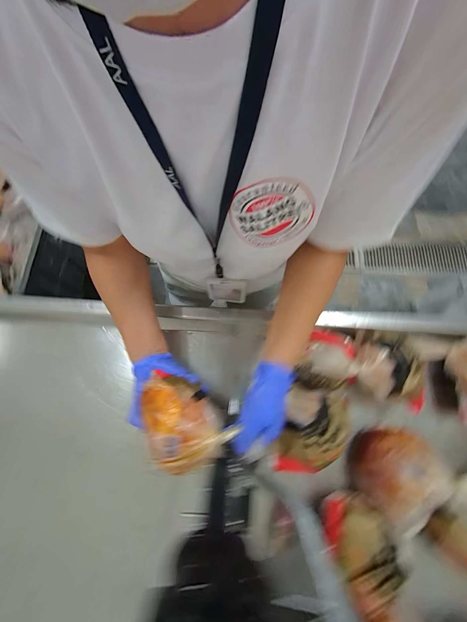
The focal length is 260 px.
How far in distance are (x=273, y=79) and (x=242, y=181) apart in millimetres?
71

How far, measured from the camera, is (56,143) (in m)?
0.205

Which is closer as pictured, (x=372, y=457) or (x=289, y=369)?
(x=289, y=369)

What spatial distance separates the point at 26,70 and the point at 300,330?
337mm

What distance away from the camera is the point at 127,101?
0.545 ft

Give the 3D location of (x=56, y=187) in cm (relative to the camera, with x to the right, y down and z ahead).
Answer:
(-16.8, -11.8, 24.4)

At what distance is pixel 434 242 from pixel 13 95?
203.8 cm

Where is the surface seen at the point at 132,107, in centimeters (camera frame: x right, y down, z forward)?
(-6.6, -13.4, 16.8)

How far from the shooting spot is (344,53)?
0.144 meters

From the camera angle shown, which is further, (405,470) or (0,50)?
(405,470)

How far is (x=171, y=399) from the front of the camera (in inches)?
13.40

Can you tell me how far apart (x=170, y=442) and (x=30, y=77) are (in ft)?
1.162

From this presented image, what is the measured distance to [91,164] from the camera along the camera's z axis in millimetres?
230

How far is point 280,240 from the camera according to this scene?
0.912 ft

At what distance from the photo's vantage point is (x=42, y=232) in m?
0.686

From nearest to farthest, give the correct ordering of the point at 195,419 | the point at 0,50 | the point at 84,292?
the point at 0,50, the point at 195,419, the point at 84,292

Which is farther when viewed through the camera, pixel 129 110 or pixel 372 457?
pixel 372 457

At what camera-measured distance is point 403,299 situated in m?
1.344

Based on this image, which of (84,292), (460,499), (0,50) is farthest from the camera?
(84,292)

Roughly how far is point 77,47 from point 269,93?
11.4 centimetres

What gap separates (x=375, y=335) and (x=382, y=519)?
286mm

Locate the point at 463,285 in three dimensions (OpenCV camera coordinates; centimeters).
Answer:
(97.5, -10.6, 108.7)

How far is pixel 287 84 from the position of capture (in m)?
0.155
